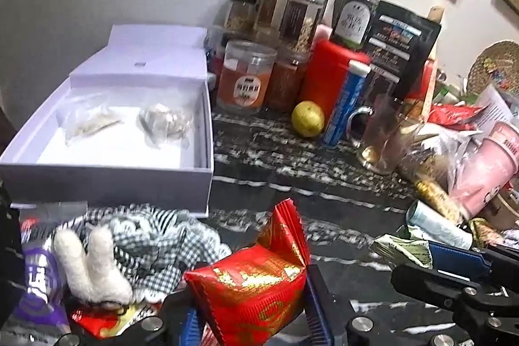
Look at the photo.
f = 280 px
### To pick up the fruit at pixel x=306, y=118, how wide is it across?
57mm

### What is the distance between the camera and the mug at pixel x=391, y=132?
389mm

